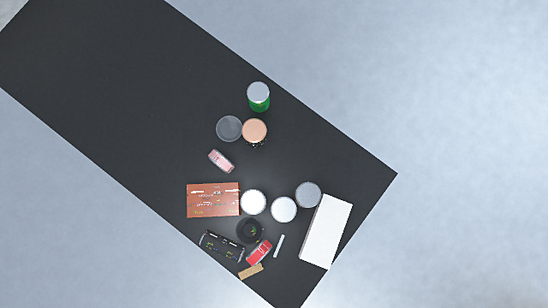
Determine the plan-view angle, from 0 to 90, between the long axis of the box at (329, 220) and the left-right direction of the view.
69°
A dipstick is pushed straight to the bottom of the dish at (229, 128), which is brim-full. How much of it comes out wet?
0.5 inches
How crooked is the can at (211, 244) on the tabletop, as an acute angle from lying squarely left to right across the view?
24°
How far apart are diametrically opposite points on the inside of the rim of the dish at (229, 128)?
3.0 inches
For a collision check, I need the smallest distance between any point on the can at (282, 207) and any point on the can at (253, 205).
0.7 inches
